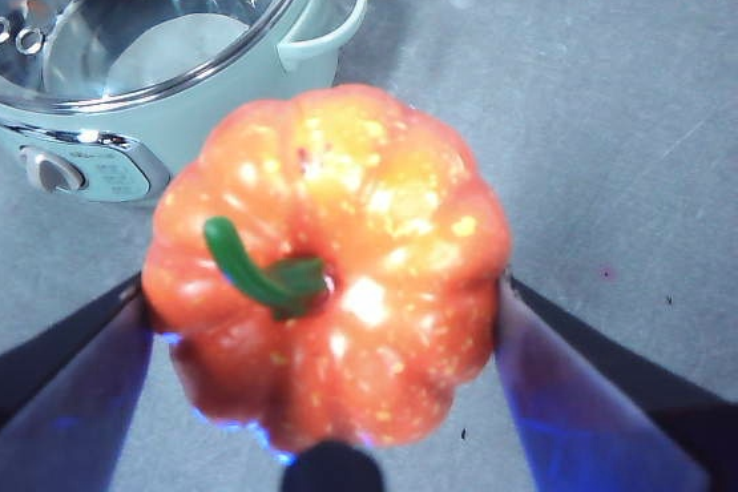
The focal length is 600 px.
Operator: Do you know how wide the pumpkin is in centimetres? Number only.
Robot: 6.6
Operator: From the camera, how far is the curved green stem in centimetres? Number only.
Robot: 9.9
Operator: What's the depth to the grey table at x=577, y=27 in centimetres? Number only.
Robot: 47.2
